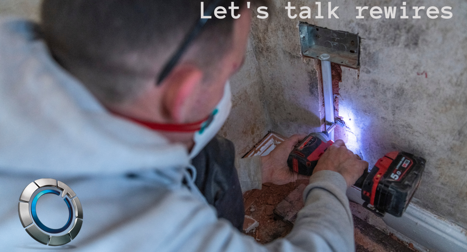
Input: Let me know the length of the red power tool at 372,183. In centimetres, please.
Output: 23.4 centimetres.
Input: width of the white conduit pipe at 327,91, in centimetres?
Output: 2.0 centimetres.
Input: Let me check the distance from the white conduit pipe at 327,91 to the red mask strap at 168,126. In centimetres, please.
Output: 42.8 centimetres.
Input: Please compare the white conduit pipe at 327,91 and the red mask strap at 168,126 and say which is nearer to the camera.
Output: The red mask strap.
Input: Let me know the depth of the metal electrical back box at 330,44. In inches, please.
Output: 25.8 inches.
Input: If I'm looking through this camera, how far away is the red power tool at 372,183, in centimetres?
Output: 60.8 centimetres.
